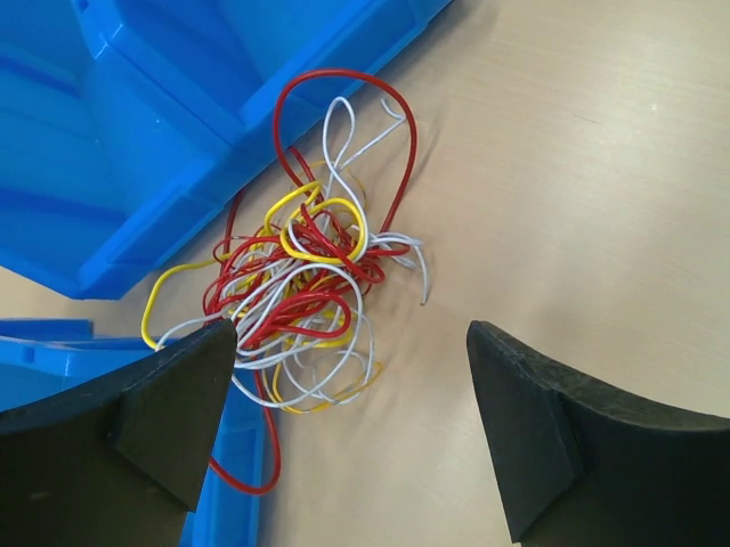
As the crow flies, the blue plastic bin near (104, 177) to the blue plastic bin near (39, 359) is 7.5 inches.
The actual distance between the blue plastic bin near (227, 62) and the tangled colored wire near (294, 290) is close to 5.5 inches.
